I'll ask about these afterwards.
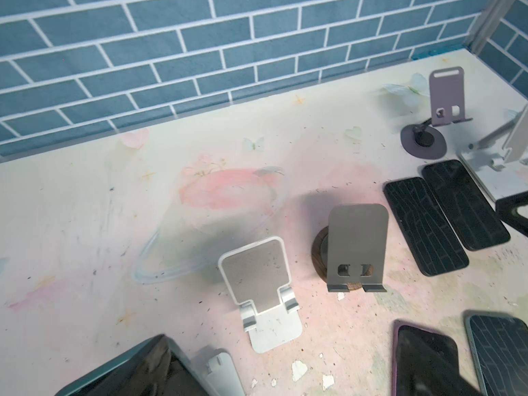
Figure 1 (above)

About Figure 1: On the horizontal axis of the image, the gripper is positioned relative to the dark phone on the right.
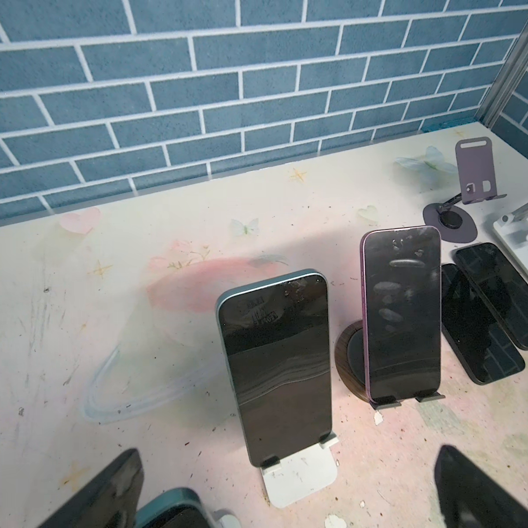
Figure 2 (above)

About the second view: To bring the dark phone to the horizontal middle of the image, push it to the left.
